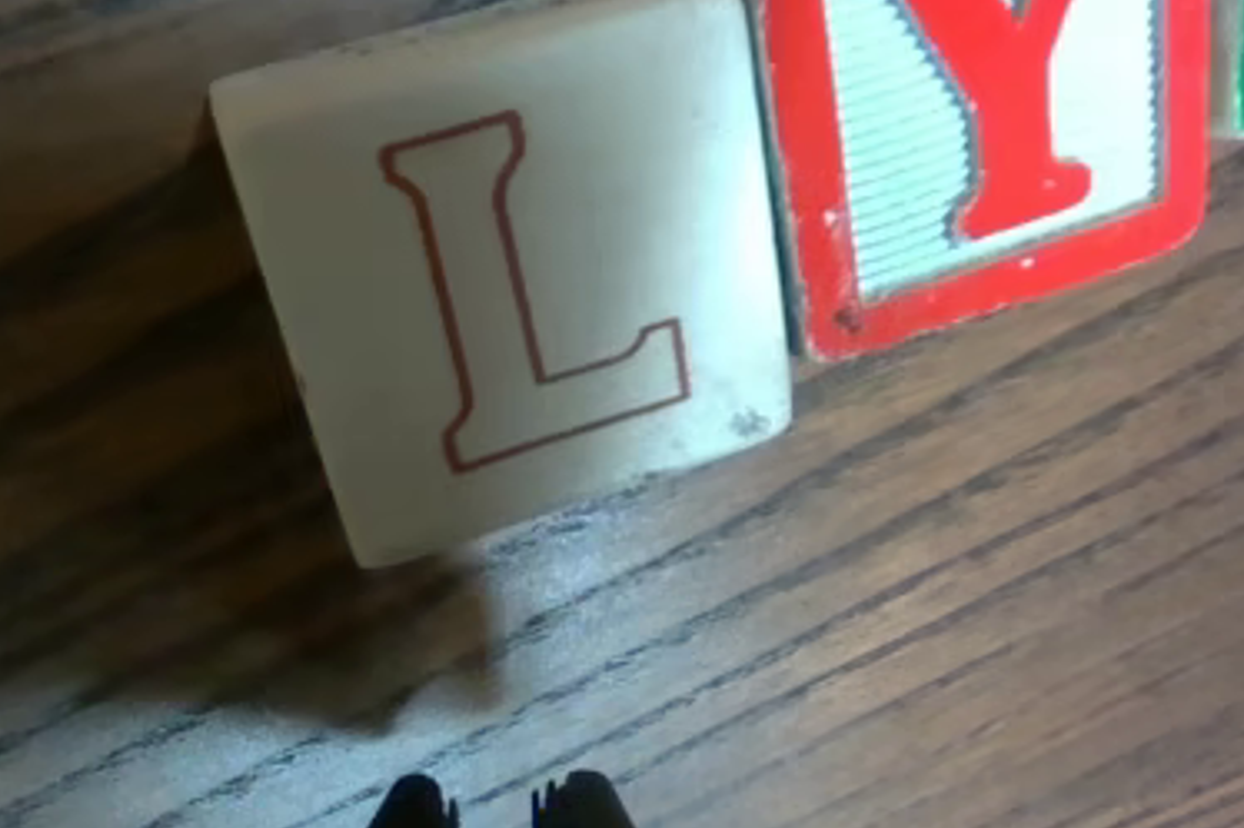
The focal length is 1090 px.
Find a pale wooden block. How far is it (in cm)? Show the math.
Position in the image: (497, 164)
Opposite edges: (285, 327), (765, 190)
Size in pixels = sqrt((765 - 285)^2 + (327 - 190)^2) = 499 px
Real size ≈ 2.9 cm
Distance from the camera = focal length * real size / size in pixels = 1090 * 2.9 / 499 = 6.3 cm
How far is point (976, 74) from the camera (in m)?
0.064
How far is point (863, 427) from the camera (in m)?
0.107
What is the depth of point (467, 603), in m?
0.104
